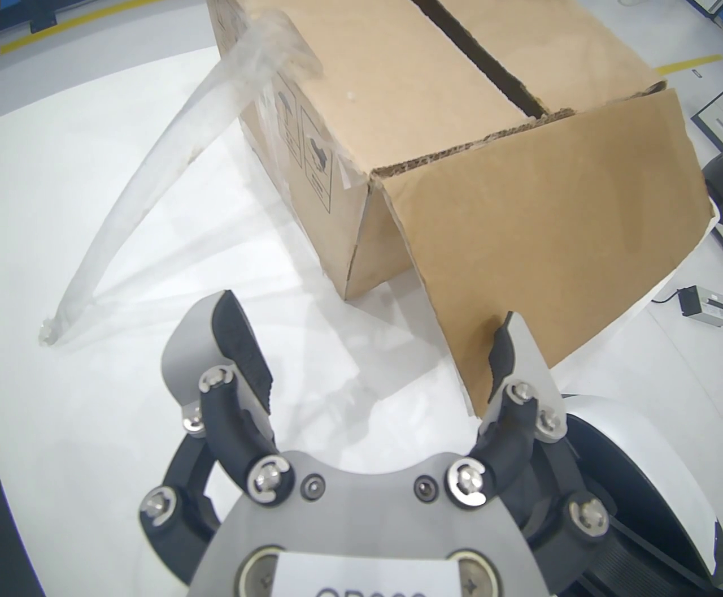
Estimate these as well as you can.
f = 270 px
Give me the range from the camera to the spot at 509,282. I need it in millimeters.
138 millimeters
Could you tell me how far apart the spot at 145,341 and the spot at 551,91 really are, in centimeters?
39.4 centimeters
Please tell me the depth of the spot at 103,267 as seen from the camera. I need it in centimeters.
18.3 centimeters
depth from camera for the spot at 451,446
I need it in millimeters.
236 millimeters
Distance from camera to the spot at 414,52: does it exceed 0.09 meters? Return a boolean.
true
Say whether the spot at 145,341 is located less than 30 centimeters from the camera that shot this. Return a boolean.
true
